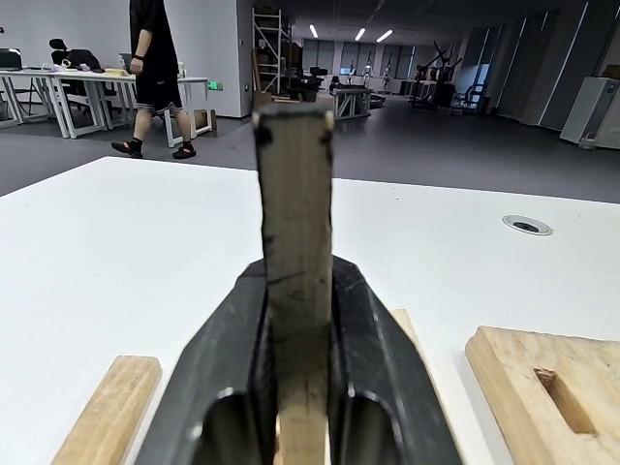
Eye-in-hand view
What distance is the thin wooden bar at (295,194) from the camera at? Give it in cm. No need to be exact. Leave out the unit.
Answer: 5
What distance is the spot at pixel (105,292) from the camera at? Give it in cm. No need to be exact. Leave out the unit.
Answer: 24
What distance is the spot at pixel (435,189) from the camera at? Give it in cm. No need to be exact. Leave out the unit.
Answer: 51
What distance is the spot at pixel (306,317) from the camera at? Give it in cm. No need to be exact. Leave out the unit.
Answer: 6
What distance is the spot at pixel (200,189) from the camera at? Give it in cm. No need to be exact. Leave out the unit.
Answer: 44
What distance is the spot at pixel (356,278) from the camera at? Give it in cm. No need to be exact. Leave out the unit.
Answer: 7
